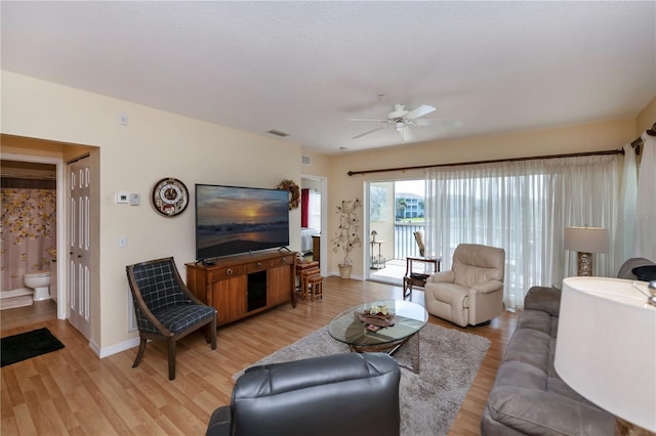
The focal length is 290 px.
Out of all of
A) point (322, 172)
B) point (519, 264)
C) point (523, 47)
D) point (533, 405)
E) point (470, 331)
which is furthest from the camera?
point (322, 172)

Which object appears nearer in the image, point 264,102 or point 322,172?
point 264,102

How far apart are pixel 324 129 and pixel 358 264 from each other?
311 cm

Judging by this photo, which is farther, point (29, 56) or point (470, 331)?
point (470, 331)

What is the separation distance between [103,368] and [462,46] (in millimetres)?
4016

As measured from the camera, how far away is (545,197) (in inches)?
160

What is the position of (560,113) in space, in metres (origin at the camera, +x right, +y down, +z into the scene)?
(2.71, -1.23, 3.40)

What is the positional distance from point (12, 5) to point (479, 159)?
5124 mm

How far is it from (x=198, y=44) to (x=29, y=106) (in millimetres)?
1764

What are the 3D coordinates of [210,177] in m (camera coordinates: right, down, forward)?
(-1.54, -0.53, 3.83)

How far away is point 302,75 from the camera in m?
2.43

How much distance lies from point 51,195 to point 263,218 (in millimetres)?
3643

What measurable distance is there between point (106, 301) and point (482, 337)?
4.07 m

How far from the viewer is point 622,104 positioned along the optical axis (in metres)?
3.14

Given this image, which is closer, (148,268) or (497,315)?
(148,268)

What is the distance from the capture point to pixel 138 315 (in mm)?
2734

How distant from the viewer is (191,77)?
97.7 inches

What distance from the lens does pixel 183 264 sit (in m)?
3.58

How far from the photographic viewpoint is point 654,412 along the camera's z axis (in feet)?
1.87

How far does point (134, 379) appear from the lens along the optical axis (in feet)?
8.32

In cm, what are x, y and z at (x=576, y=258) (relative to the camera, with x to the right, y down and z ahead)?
(326, 53, 382)

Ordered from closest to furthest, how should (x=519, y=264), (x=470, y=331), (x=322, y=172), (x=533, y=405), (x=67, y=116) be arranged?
(x=533, y=405) < (x=67, y=116) < (x=470, y=331) < (x=519, y=264) < (x=322, y=172)

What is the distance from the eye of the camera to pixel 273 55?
2129mm
